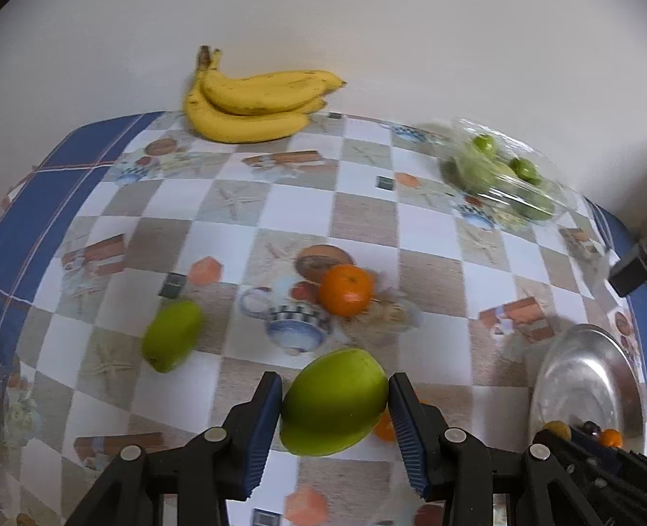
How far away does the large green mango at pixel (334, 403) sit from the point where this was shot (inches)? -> That's 3.7 inches.
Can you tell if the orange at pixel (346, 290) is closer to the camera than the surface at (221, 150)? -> yes
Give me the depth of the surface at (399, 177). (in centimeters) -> Estimated at 32.9 centimeters.
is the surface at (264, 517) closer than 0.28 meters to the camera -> yes
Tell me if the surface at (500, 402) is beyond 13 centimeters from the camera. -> yes
